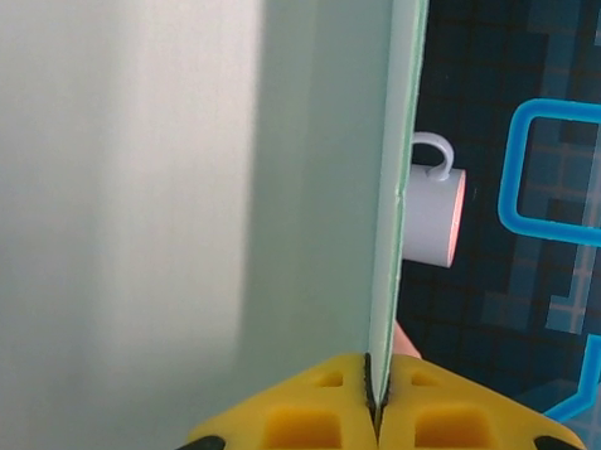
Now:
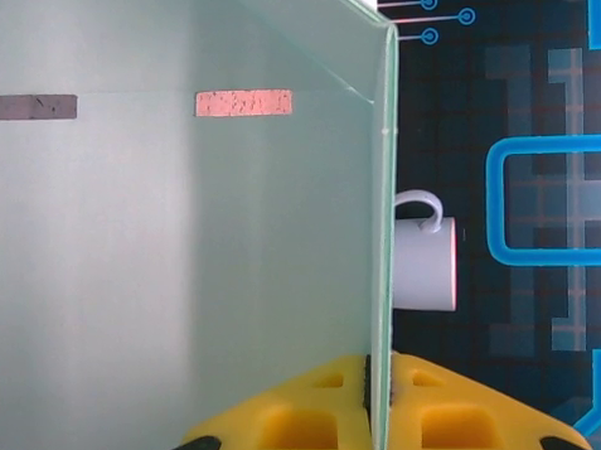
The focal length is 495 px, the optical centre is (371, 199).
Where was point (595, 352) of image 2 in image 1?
[590, 337]
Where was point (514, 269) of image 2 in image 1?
[521, 238]
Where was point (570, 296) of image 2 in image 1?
[574, 276]
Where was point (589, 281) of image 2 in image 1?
[597, 263]
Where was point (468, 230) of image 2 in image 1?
[479, 190]
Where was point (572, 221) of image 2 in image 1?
[592, 197]
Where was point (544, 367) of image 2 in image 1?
[534, 344]
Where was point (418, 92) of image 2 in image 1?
[452, 36]
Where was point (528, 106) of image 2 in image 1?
[567, 67]
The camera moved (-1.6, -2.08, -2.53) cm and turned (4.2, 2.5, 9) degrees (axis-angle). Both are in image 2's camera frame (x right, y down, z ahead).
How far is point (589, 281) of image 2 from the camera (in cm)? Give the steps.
In image 1: (597, 263)
Lens distortion: small
With the camera's turn undone = (597, 263) rotated by (-4.2, -2.5, -9) degrees = (583, 264)
Disparity in y = 264 − 281 = -17 px
Pixels from centre = 264 − 199 = 65 px
Depth = (focal length × move down − pixels from centre × move ahead) / disparity = (495 × (-2.08) − 65 × (-2.53)) / (-17) = (-1029.6 − (-164.45)) / (-17) = -865.15 / (-17) = 50.9 cm
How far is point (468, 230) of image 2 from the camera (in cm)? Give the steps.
In image 1: (479, 190)
Lens distortion: small
With the camera's turn undone = (479, 190) rotated by (-4.2, -2.5, -9) degrees = (457, 211)
Disparity in y = 211 − 230 = -19 px
Pixels from centre = 211 − 199 = 12 px
Depth = (focal length × move down − pixels from centre × move ahead) / disparity = (495 × (-2.08) − 12 × (-2.53)) / (-19) = (-1029.6 − (-30.36)) / (-19) = -999.24 / (-19) = 52.6 cm
